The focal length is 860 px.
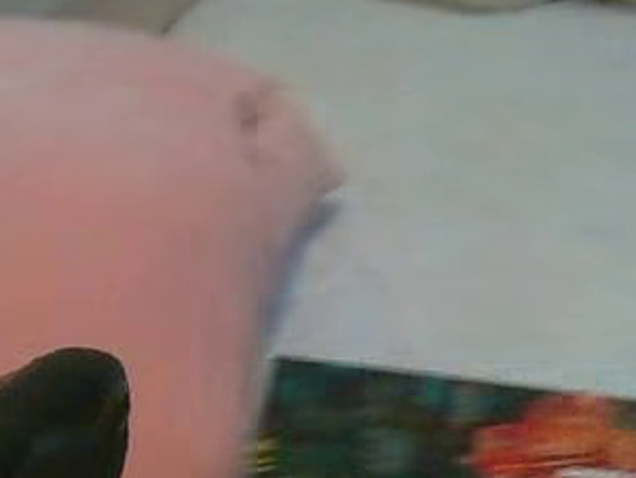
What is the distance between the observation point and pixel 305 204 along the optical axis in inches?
18.29

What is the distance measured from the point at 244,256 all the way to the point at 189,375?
8.4 centimetres

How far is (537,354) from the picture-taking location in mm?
463

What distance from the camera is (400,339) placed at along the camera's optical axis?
468 millimetres

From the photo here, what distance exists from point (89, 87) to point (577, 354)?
285mm

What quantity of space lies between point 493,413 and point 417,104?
1.611 ft

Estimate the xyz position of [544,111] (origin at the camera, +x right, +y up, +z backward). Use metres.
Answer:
(0.218, 0.121, -0.843)

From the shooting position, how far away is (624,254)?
572 mm

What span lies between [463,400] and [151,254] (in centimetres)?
18.2

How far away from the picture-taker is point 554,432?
38.6 cm

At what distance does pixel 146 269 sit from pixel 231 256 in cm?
5.3

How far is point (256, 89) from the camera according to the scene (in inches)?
19.12

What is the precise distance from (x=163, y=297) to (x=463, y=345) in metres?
0.227

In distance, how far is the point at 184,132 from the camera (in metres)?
0.380

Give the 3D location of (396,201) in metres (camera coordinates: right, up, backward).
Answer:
(0.056, 0.025, -0.628)

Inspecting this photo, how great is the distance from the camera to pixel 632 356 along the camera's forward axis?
1.523ft

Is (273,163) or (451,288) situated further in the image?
(451,288)

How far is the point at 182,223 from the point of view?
1.049 feet

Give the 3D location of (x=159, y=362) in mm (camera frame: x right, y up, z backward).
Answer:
(-49, -39, -265)
